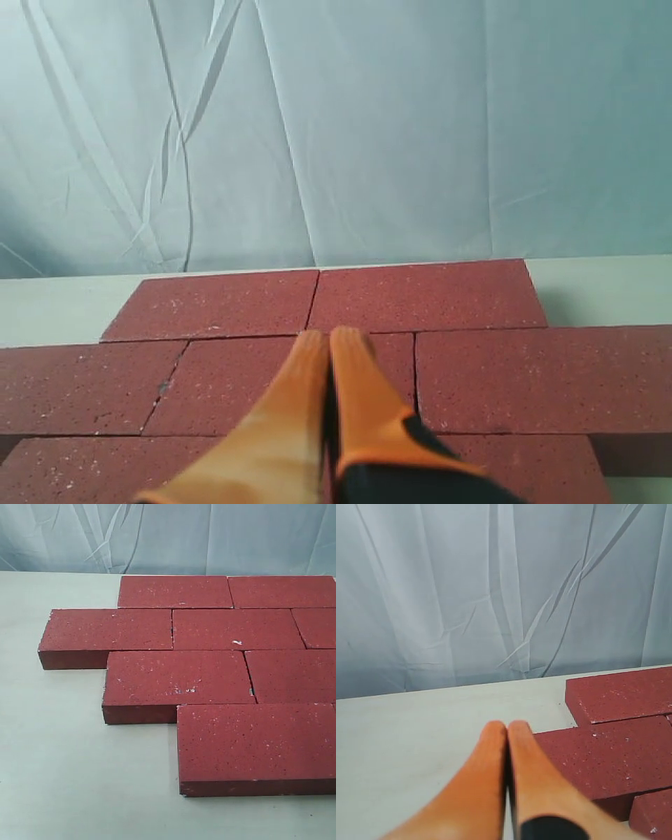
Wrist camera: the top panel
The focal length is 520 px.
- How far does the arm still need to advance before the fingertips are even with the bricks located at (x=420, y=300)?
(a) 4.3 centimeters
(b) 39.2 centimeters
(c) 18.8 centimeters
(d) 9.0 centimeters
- (b) 39.2 centimeters
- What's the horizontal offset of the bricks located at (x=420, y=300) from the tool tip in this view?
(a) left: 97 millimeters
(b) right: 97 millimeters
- (b) right: 97 millimeters
